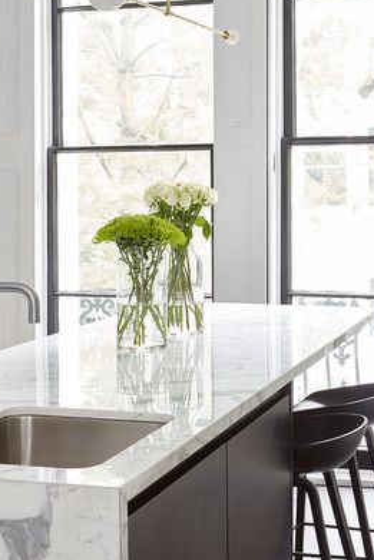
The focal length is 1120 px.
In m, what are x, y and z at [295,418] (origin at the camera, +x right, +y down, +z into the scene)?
(0.34, 0.44, 3.50)

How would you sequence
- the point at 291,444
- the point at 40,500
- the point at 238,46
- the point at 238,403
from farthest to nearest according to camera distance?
the point at 238,46
the point at 291,444
the point at 238,403
the point at 40,500

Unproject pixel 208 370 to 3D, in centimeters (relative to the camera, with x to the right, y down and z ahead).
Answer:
(6, 23, 291)

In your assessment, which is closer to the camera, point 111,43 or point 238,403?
point 238,403

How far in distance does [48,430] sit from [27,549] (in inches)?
24.6

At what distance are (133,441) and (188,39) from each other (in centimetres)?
393

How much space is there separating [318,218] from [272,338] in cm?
234

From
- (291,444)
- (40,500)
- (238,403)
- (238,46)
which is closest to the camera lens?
(40,500)

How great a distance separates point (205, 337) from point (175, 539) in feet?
5.25

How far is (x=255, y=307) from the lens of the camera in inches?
185

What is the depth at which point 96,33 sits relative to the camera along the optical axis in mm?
6104

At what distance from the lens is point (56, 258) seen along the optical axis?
6223 millimetres

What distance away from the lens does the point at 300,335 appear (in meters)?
3.61

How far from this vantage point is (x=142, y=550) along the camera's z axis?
6.26 ft

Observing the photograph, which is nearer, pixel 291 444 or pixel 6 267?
pixel 291 444

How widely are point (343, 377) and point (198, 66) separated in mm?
1791

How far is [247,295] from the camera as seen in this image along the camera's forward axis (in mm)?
5757

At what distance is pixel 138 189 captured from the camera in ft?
19.7

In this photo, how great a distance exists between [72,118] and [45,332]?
1.24 m

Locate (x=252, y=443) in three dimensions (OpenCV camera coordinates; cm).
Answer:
(16, 39, 265)

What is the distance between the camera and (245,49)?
18.6 feet

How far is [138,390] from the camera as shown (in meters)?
2.63
